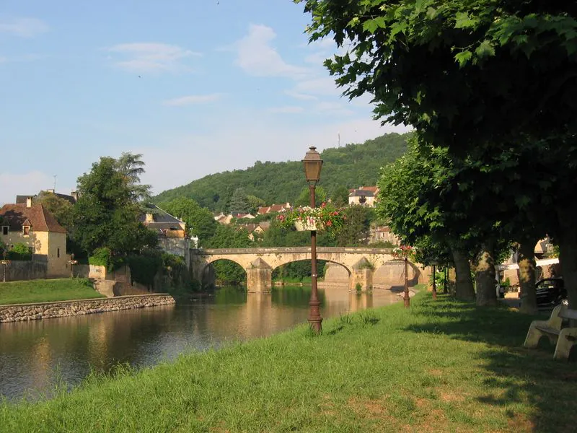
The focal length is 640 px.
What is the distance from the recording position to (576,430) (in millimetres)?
6168

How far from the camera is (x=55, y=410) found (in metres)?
7.82

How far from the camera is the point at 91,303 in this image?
45.8 m

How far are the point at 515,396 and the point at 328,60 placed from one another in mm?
4412

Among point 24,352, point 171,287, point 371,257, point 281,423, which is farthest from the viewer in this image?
point 371,257

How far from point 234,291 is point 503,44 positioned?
74.0m

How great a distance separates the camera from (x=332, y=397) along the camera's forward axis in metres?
7.57

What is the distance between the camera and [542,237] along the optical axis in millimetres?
13289

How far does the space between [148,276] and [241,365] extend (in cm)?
5108

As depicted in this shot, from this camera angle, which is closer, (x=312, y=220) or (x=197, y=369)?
(x=197, y=369)

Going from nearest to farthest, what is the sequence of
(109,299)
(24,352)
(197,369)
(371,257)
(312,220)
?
(197,369), (312,220), (24,352), (109,299), (371,257)

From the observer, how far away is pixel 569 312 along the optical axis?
420 inches

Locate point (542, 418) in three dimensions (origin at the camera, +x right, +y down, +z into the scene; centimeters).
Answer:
(259, 206, 655)

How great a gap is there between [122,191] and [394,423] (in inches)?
1933

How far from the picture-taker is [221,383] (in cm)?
864

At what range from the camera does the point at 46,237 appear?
5012cm

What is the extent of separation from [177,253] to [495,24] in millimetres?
71389

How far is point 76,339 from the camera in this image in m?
31.0

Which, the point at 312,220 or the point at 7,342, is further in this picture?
the point at 7,342

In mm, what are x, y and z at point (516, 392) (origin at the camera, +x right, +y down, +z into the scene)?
(2712, 2093, 7660)

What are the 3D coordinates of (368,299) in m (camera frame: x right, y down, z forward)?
(7.86, 8.14, 62.84)

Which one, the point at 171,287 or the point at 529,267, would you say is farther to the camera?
the point at 171,287

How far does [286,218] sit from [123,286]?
135ft
